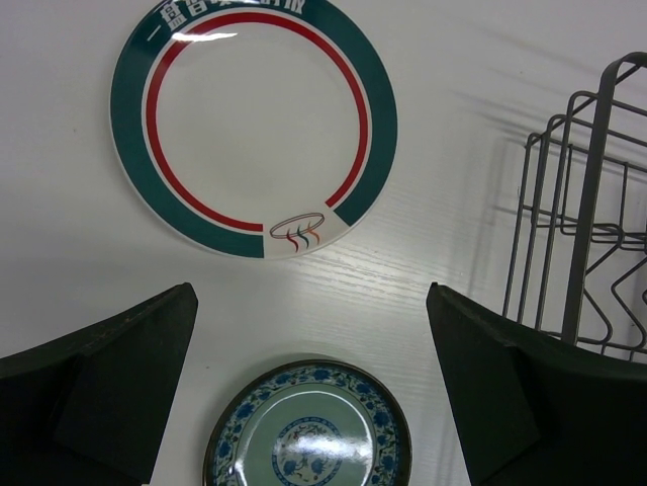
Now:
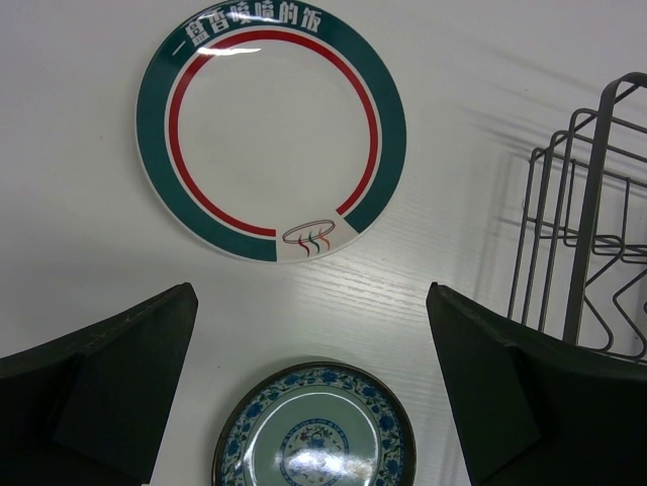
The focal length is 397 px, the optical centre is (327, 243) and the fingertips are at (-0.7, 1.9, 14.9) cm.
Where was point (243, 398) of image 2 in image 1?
[233, 399]
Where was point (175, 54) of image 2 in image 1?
[150, 39]
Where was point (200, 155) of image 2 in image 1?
[181, 149]
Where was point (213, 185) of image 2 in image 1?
[196, 180]
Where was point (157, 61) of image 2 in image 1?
[130, 48]
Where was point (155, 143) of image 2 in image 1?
[132, 138]
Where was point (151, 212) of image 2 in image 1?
[131, 210]
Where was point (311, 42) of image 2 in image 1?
[296, 24]
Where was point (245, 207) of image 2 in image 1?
[229, 202]
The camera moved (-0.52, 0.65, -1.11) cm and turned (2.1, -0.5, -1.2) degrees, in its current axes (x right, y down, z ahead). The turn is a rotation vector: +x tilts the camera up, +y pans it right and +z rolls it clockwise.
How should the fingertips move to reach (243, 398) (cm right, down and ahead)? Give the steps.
Same point in image 1: (233, 399)
Lens distortion: small
With the camera's turn undone = (233, 399) rotated by (-2.1, 0.5, 1.2) degrees = (232, 414)
Parallax in y = 414 - 398 = 16 px
Pixels from centre = 414 - 243 = 171 px
Depth = (focal length × move down - pixels from centre × move ahead) / parallax = (397 × 0.65 - 171 × (-1.11)) / 16 = (258.05 - (-189.81)) / 16 = 447.86 / 16 = 28.0 cm
Right of the camera = (x - centre x) × depth / focal length = (243 - 327) × 28.0 / 397 = -5.9 cm
Down from the camera = (y - centre y) × depth / focal length = (398 - 243) × 28.0 / 397 = 10.9 cm
Offset = (right, down, depth) - fingertips = (-5.9, 10.9, 28.0) - (-0.7, 1.9, 14.9) = (-5.2, 9.0, 13.1) cm
If I closed now, would that point be between the fingertips? no
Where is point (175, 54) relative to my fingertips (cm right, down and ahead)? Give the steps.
Same point in image 1: (150, 39)
Lens distortion: small
With the camera's turn undone = (150, 39) rotated by (-2.1, 0.5, 1.2) degrees = (161, 54)
Parallax in x = 161 - 175 = -14 px
Pixels from centre = 161 - 327 = -166 px
Depth = (focal length × move right - pixels from centre × move ahead) / parallax = (397 × (-0.52) - (-166) × (-1.11)) / (-14) = (-206.44 - 184.26) / (-14) = -390.7 / (-14) = 27.9 cm
Right of the camera ≈ -10.8 cm
Down from the camera ≈ -13.4 cm
Offset = (right, down, depth) - fingertips = (-10.8, -13.4, 27.9) - (-0.7, 1.9, 14.9) = (-10.1, -15.3, 13.0) cm
If I closed now, would that point be between the fingertips? no
